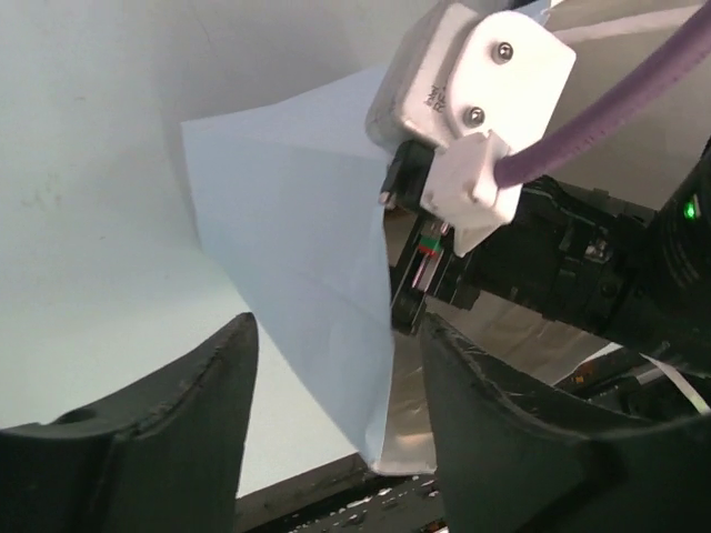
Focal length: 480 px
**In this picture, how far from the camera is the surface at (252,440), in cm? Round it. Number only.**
37

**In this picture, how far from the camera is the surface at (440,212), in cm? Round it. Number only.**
12

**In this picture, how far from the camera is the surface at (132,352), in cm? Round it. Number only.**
35

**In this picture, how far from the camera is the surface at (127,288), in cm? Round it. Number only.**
36

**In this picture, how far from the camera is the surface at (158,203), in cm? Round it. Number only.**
38

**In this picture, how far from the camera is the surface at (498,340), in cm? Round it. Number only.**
26

